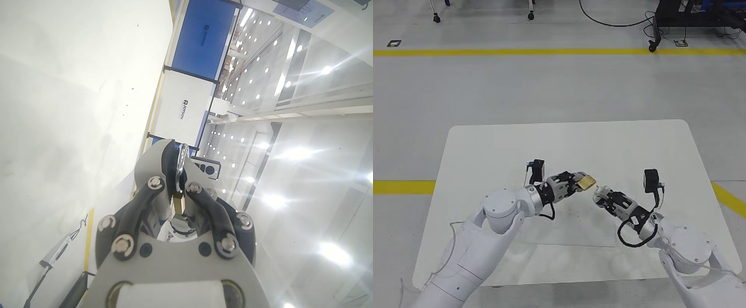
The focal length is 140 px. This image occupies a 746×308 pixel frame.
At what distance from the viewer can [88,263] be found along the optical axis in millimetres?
1833

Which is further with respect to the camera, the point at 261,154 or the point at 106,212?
the point at 261,154

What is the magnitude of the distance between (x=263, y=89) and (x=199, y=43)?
3.792 meters

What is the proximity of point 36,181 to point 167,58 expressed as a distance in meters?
3.157

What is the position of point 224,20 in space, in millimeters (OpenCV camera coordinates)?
(815, -2468, 2432)

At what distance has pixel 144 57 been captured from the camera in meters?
0.363

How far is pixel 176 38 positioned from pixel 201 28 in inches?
19.63

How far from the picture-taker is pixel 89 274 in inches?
67.97

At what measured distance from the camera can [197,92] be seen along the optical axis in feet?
9.118

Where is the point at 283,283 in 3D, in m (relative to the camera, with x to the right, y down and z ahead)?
(2.440, 3.082, 2.998)

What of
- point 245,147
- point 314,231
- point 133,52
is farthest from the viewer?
point 245,147

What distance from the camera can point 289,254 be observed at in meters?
3.065

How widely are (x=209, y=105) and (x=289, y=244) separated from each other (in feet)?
12.309

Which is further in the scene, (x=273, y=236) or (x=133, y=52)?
(x=273, y=236)

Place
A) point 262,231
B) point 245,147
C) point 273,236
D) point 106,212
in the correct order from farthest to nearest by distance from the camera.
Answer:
point 245,147 → point 262,231 → point 273,236 → point 106,212

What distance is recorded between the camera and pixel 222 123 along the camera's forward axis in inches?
296.57

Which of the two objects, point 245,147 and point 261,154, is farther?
point 245,147

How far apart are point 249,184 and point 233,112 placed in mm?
3179

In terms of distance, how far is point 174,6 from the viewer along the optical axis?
218.0 cm

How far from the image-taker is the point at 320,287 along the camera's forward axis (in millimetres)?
2203

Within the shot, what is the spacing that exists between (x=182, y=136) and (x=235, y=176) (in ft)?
13.849

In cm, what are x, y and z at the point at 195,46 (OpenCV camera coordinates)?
(27.1, -203.5, 258.2)

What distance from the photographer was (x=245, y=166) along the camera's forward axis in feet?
18.270
